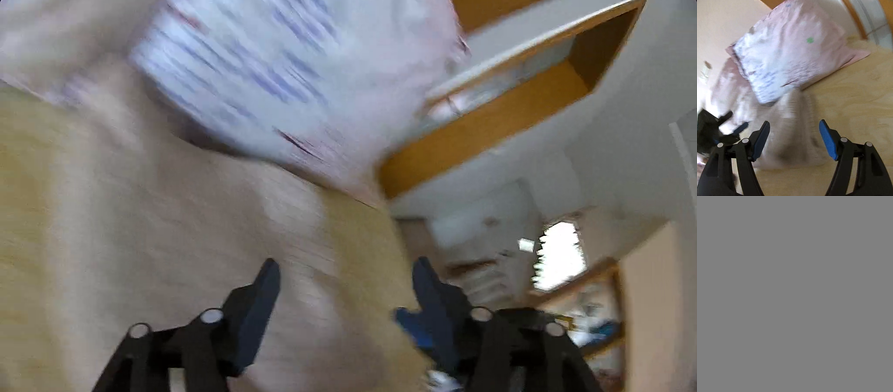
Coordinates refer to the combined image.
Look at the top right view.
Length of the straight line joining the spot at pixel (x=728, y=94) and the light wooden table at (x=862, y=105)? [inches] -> 21.3 in
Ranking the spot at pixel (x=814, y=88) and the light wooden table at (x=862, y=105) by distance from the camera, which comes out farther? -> The spot at pixel (x=814, y=88)
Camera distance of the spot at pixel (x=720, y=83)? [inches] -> 14.9 in
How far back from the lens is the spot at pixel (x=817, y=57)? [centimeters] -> 24.8 cm
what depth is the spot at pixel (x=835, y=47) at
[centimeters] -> 23.9 cm
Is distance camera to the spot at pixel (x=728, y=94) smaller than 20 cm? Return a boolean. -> False
